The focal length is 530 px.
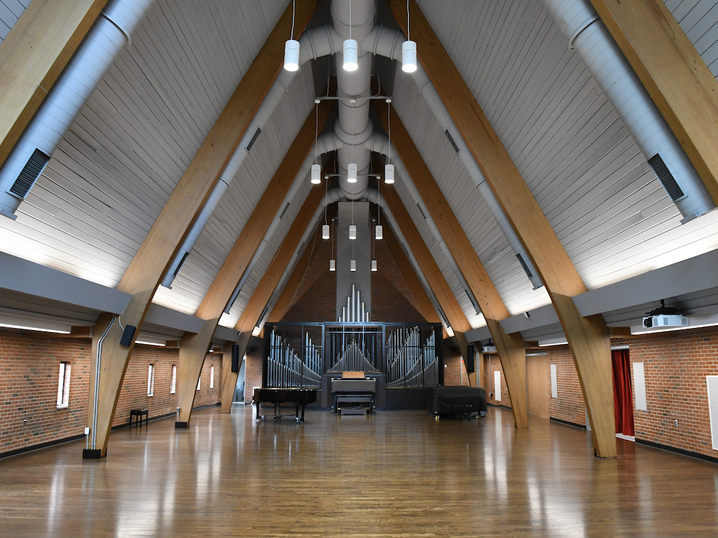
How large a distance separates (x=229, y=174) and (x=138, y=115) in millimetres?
1997

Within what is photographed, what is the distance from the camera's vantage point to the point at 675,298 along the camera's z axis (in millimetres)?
6323

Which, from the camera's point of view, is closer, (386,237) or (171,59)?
(171,59)

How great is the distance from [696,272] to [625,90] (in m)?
1.99

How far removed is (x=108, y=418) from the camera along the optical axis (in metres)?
7.53

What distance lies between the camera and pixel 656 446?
878cm

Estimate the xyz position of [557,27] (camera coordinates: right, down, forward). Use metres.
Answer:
(2.17, -2.64, 5.77)

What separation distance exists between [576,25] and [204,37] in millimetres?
4442

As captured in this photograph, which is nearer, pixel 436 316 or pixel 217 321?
pixel 217 321

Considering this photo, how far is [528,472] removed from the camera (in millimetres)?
6657

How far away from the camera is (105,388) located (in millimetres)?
7576

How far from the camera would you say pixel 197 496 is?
17.6ft

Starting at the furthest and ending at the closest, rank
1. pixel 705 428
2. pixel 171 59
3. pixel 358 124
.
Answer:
1. pixel 358 124
2. pixel 705 428
3. pixel 171 59

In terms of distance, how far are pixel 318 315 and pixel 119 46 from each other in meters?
15.0

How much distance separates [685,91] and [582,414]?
8.61 m

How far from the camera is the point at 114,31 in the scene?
470 cm

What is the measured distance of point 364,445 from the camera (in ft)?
29.1

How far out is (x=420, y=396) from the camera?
1634 cm

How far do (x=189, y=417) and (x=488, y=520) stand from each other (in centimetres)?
829

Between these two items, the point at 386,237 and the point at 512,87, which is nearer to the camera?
the point at 512,87

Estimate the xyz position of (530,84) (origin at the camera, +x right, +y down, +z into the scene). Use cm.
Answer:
(216, -232, 664)

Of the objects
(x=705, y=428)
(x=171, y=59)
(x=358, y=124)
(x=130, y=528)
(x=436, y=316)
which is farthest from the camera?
(x=436, y=316)

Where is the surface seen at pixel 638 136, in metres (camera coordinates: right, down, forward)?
(2.51, -1.18, 4.73)
